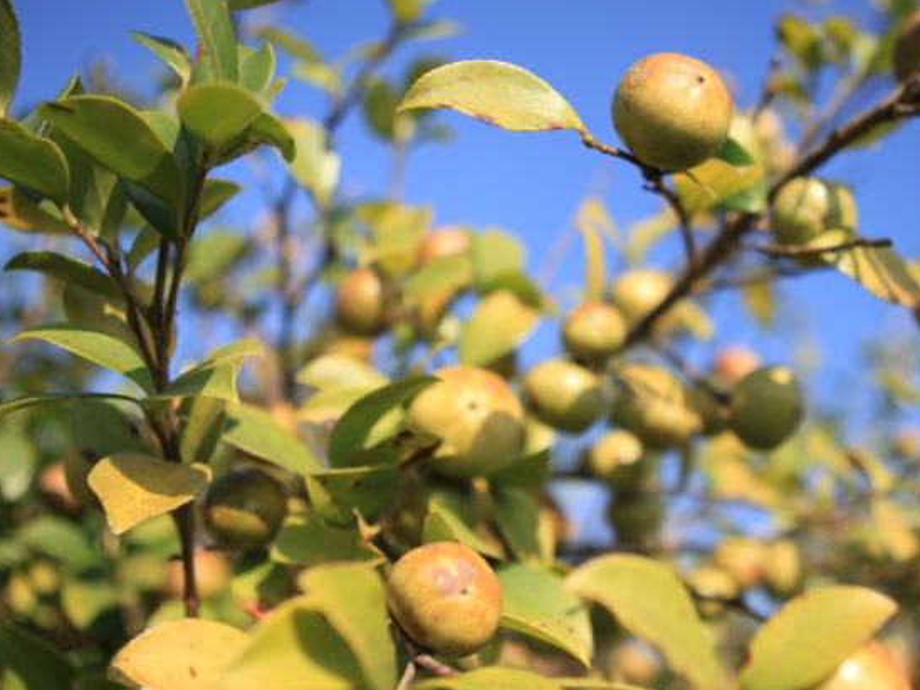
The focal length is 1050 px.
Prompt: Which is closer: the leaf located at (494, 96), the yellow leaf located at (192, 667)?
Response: The yellow leaf

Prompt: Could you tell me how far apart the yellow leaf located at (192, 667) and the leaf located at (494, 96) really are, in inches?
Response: 6.6 in

